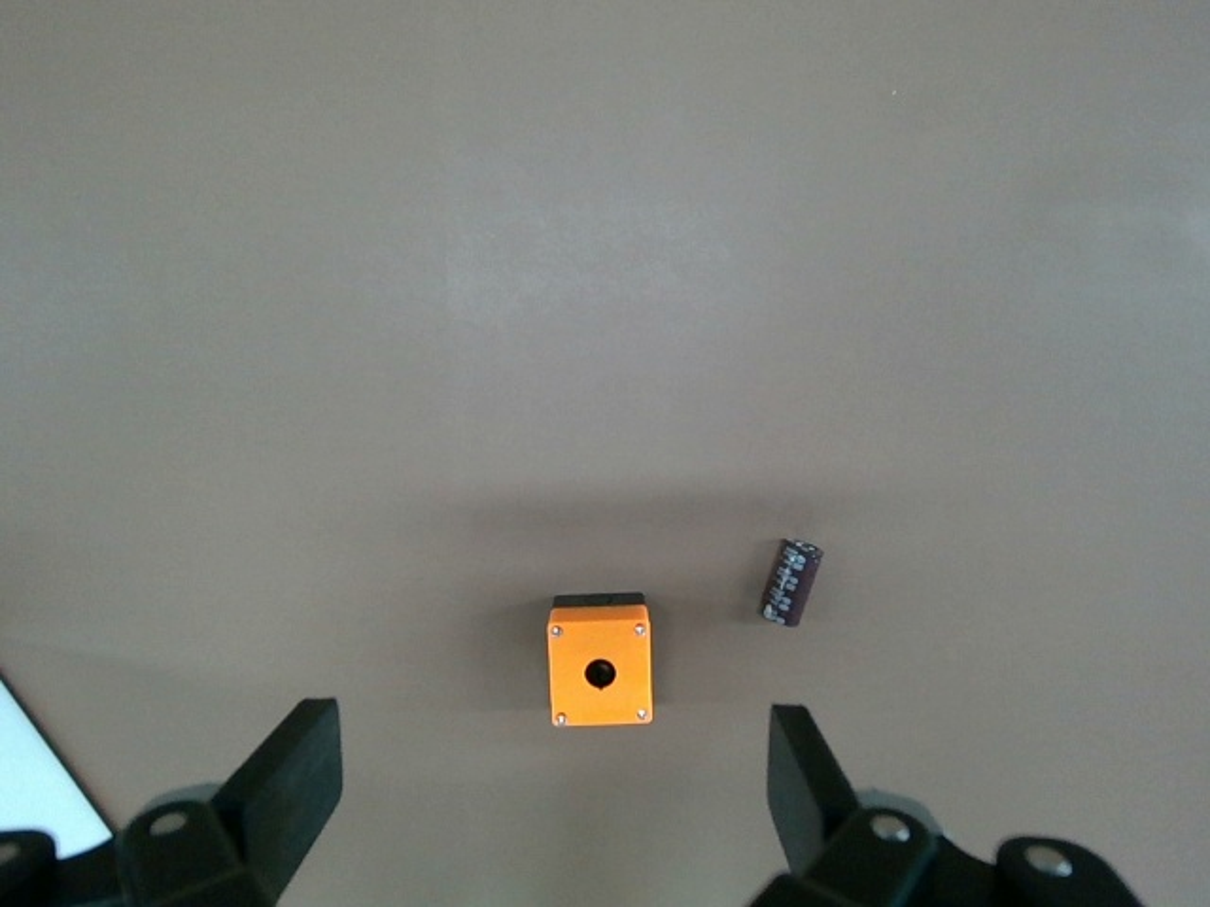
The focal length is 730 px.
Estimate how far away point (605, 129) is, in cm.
52.5
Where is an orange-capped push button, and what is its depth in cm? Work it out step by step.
Position in the image: (598, 633)
Edge pixels: (597, 596), (602, 724)
Size in the image = √((602 − 597)² + (724 − 596)²) = 128 px
Actual size ≈ 9.1 cm
Depth = focal length × actual size ÷ size in the image = 730 × 9.1 ÷ 128 = 51.9 cm
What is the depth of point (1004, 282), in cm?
54.0
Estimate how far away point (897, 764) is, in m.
0.590
